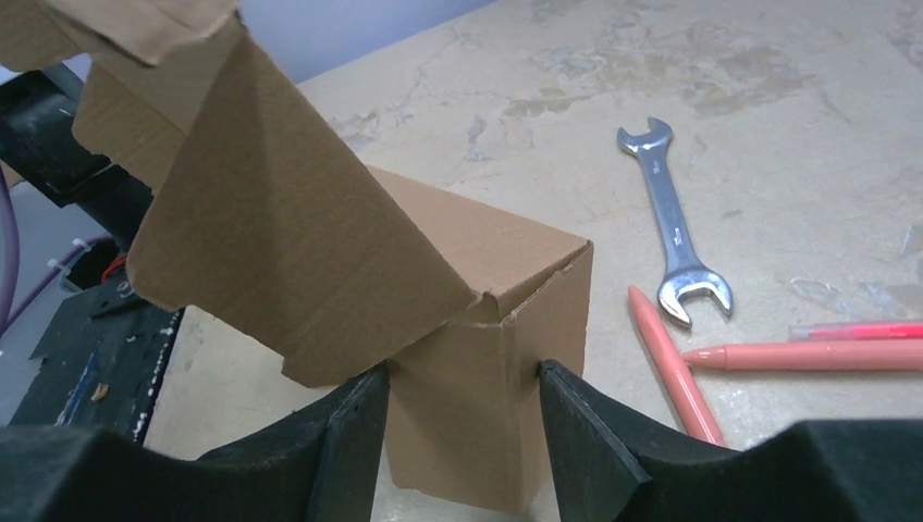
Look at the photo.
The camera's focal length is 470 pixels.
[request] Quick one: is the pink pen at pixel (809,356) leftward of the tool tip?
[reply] no
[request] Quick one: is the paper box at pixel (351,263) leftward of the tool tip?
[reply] yes
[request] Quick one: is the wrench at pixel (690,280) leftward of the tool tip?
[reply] no
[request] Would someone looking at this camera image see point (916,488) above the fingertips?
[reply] No.
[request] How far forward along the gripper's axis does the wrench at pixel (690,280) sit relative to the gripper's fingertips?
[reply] The wrench at pixel (690,280): 73 millimeters.
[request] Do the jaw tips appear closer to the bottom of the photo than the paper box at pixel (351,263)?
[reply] Yes.
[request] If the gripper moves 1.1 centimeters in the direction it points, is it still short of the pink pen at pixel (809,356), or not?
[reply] yes
